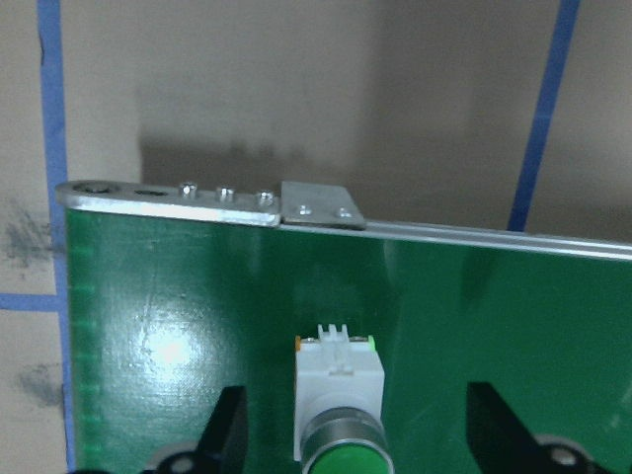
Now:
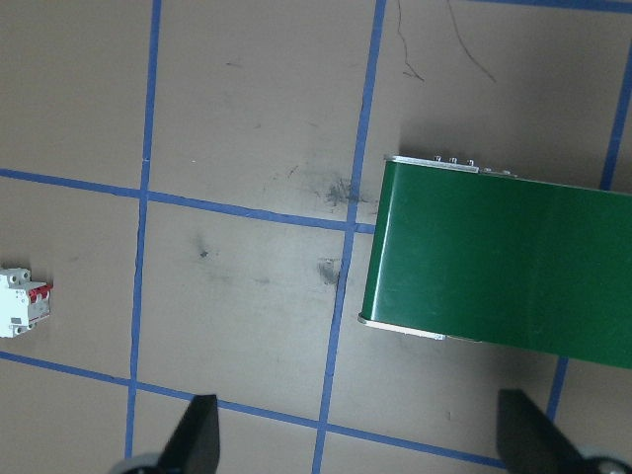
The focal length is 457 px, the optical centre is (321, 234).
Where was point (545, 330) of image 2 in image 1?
out of view
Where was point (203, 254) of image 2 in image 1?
out of view
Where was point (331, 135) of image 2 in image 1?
out of view
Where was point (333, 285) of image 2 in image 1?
[55, 408]
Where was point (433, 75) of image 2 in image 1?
out of view
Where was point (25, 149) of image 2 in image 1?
out of view
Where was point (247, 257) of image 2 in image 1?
out of view
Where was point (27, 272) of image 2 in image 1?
out of view
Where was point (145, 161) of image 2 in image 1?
out of view
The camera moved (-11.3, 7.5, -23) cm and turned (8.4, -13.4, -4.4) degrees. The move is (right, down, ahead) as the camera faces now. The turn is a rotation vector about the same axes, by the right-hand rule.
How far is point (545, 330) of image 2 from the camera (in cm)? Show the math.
Same point in image 1: out of view, so can't triangulate
Depth by eye: about 40.8 cm
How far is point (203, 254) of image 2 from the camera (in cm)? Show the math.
Same point in image 1: out of view, so can't triangulate
Depth by eye: about 52.8 cm
